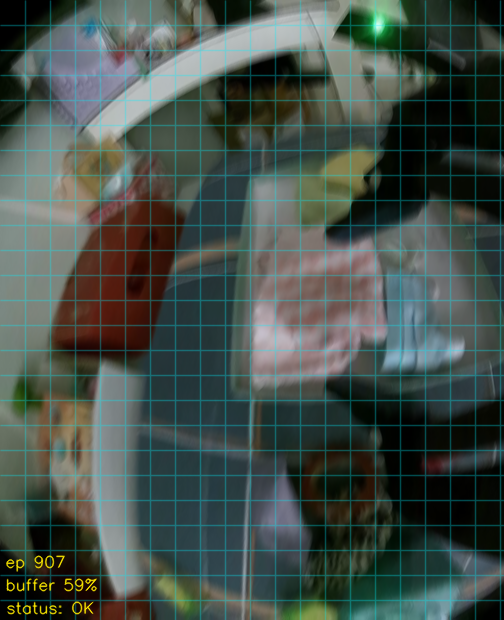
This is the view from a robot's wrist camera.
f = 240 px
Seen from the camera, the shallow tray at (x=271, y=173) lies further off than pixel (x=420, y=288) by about 14 centimetres.
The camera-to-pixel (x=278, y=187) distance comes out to 31 centimetres.
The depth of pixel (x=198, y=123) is 112 centimetres.
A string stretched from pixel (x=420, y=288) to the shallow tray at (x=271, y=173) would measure 26 centimetres.
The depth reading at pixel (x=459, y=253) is 18 centimetres.
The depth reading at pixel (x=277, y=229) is 28 centimetres.
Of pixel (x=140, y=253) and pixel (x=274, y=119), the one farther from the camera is pixel (x=274, y=119).
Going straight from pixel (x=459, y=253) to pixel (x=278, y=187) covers 26 centimetres.
